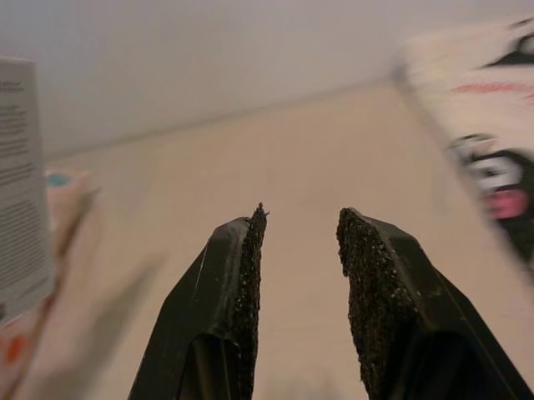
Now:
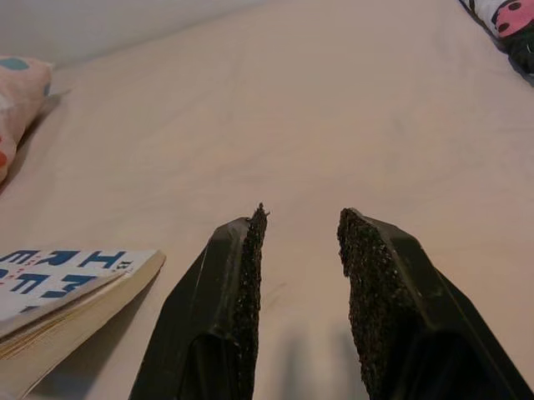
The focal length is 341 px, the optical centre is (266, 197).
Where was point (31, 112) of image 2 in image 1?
[72, 221]
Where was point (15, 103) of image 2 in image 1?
[61, 219]
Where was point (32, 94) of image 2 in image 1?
[74, 205]
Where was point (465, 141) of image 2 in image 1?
hidden
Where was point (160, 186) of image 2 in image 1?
hidden
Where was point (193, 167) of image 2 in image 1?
hidden
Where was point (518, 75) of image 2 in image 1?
[515, 260]
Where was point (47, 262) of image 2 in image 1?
out of view
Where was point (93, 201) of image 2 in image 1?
hidden
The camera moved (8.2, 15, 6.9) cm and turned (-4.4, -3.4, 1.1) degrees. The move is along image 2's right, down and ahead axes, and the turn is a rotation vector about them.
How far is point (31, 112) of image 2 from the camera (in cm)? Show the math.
In image 1: (72, 221)
Lens distortion: small
Without the rotation = (72, 221) rotated by (4.4, 3.4, -1.1) degrees = (99, 198)
Parallax in y = 198 - 112 = 86 px
Pixels from centre = 198 - 197 = 1 px
Depth = (focal length · move down - pixels from centre · move ahead) / parallax = (341 · 15 - 1 · 6.9) / 86 = (5115 - 6.9) / 86 = 5108.1 / 86 = 59.4 cm
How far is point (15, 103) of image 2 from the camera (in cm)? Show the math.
In image 1: (61, 219)
Lens distortion: small
Without the rotation = (61, 219) rotated by (4.4, 3.4, -1.1) degrees = (88, 196)
Parallax in y = 196 - 103 = 93 px
Pixels from centre = 196 - 197 = -1 px
Depth = (focal length · move down - pixels from centre · move ahead) / parallax = (341 · 15 - (-1) · 6.9) / 93 = (5115 - (-6.9)) / 93 = 5121.9 / 93 = 55.1 cm
